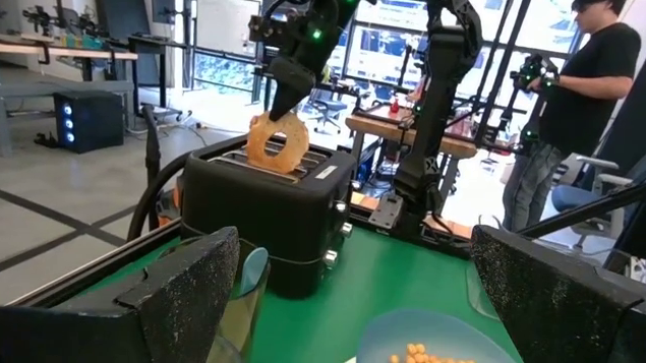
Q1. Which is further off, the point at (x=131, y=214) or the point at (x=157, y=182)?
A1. point at (x=131, y=214)

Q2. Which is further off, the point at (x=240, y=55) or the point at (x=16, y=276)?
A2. point at (x=240, y=55)

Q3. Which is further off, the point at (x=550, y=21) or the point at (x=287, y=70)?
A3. point at (x=550, y=21)

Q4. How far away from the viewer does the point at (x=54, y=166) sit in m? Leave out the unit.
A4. 2.63

